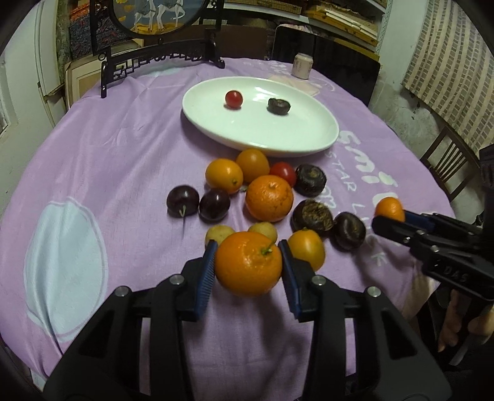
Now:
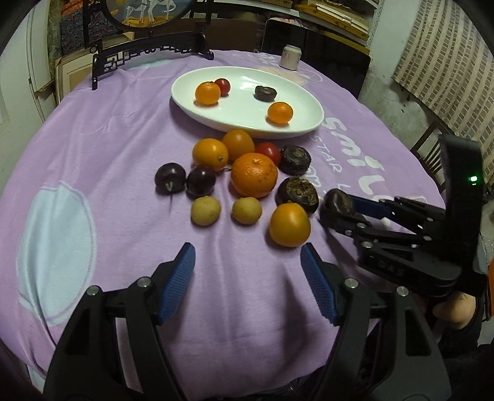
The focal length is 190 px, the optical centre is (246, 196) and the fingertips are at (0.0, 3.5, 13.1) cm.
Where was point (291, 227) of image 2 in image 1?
[306, 255]
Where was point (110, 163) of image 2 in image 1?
[120, 181]
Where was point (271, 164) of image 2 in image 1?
[287, 188]
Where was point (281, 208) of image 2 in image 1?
[296, 235]
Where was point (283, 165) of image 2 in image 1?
[299, 186]
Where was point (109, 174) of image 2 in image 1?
[119, 194]
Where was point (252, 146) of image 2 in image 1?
[267, 167]
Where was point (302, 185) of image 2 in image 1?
[318, 210]
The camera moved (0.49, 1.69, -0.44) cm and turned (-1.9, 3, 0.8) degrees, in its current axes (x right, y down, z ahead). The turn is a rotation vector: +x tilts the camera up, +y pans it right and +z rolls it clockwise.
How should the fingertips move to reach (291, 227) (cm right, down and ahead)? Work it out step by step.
Same point in image 1: (306, 255)
Lens distortion: too large to triangulate
Depth by eye ≈ 14.0 cm
Right of the camera = (x − centre x) × depth ÷ focal length = (291 − 246) × 14.0 ÷ 190 = 3.3 cm
Down from the camera = (y − centre y) × depth ÷ focal length = (227 − 196) × 14.0 ÷ 190 = 2.3 cm
Offset = (right, down, depth) − fingertips = (3.3, 2.3, 14.0) − (0.0, 3.5, 13.1) = (3.3, -1.2, 0.9) cm
Between the fingers? maybe
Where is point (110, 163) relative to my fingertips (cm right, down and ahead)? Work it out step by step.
Same point in image 1: (120, 181)
Lens distortion: too large to triangulate
Depth by eye ≈ 17.1 cm
Right of the camera ≈ -15.3 cm
Down from the camera ≈ -3.7 cm
Offset = (right, down, depth) − fingertips = (-15.3, -3.7, 17.1) − (0.0, 3.5, 13.1) = (-15.3, -7.2, 4.0) cm
Between the fingers? no
